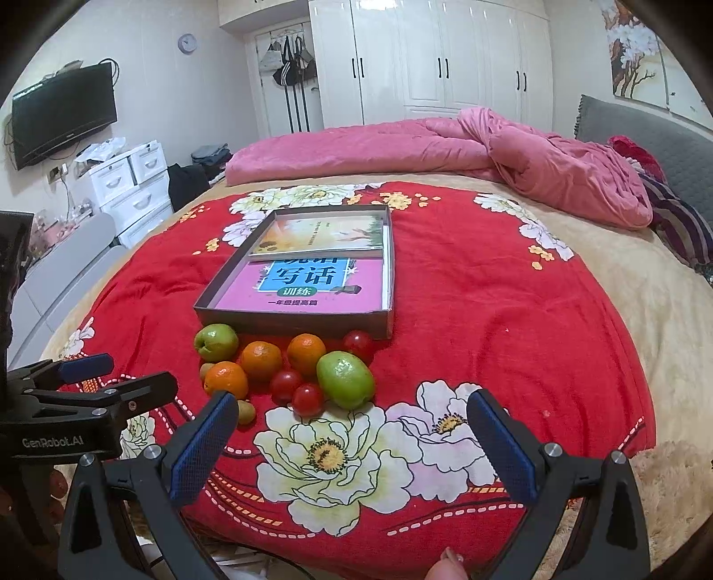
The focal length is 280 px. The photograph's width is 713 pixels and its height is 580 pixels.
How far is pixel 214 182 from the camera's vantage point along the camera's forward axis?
5.264ft

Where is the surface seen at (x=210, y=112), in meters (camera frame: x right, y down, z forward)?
(-1.400, -1.942, 1.855)

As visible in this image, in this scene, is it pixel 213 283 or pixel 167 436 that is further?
pixel 213 283

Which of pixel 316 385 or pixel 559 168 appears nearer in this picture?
pixel 316 385

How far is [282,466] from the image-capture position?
0.187 m

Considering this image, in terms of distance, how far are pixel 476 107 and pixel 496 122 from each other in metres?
0.209

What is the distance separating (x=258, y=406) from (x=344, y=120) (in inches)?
110.65

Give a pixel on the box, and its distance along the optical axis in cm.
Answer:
(293, 322), 26.9 cm

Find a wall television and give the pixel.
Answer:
(62, 114)

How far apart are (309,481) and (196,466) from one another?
0.452 ft

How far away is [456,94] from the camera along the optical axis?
1.844m

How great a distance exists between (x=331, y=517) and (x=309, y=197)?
0.613 meters

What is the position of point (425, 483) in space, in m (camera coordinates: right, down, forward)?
(0.052, 0.124, 0.165)

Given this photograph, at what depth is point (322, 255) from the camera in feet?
1.282

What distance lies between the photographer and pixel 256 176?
82.0cm

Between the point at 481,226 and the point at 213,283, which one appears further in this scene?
the point at 481,226

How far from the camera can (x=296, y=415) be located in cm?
22.1

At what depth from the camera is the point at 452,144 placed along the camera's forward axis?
71.1cm

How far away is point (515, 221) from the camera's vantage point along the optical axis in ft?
1.398
